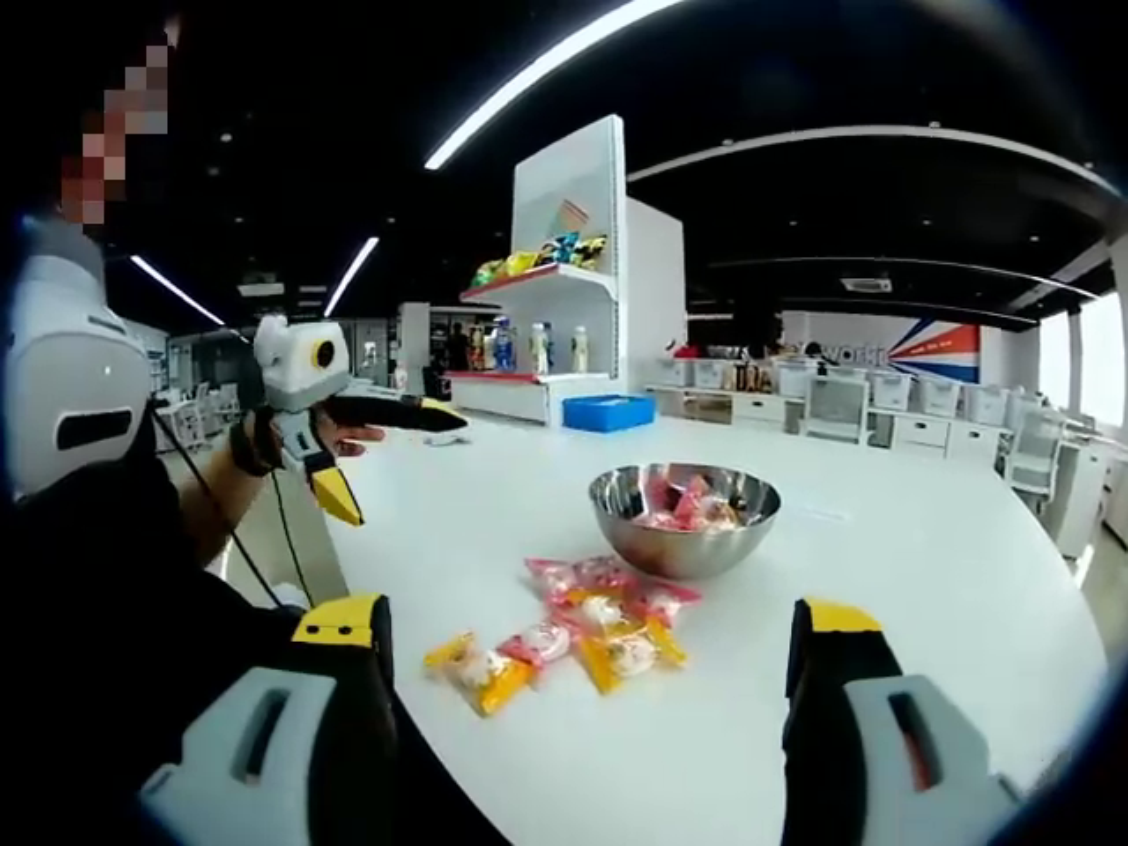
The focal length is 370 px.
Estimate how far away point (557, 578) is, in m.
0.332
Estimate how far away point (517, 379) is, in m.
1.227
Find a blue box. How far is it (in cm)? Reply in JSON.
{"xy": [608, 413], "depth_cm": 109.9}
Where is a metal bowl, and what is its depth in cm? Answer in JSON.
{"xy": [663, 554], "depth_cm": 29.6}
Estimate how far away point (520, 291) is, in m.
1.408
